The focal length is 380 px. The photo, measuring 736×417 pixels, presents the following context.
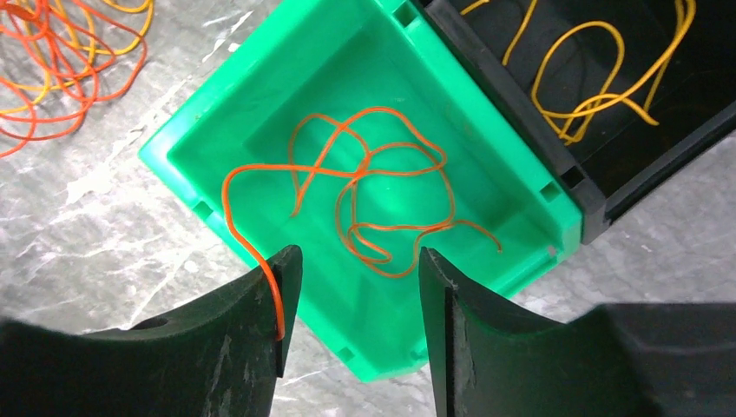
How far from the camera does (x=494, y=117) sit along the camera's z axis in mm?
145

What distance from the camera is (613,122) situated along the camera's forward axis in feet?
0.702

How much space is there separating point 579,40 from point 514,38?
3.5 cm

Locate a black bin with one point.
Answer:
(607, 187)

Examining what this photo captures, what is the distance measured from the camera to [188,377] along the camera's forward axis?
0.060 metres

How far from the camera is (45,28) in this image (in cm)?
21.7

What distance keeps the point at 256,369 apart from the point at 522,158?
119mm

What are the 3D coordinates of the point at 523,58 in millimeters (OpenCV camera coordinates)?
(83, -83, 209)

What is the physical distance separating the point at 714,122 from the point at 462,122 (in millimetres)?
120

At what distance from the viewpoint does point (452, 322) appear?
0.088m

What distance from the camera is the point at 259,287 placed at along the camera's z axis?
101 mm

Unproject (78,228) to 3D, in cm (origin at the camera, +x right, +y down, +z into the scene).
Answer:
(-19.7, 1.4, 24.8)

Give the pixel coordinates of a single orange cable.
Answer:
(362, 173)

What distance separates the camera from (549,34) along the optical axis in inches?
8.06

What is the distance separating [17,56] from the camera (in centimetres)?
22.4

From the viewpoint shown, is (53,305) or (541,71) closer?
(541,71)

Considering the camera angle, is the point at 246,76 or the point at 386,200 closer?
the point at 246,76

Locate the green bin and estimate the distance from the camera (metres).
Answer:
(200, 156), 0.171 metres

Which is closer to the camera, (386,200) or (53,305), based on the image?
(386,200)

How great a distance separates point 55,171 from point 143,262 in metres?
0.080
